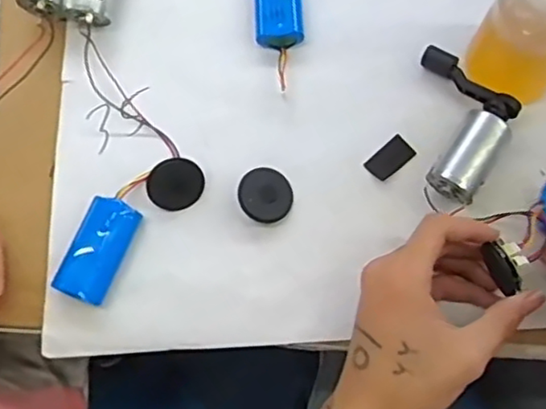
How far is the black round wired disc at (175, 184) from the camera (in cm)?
44.3
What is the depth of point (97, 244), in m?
0.417
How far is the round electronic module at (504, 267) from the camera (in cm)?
39.8
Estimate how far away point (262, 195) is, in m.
0.436
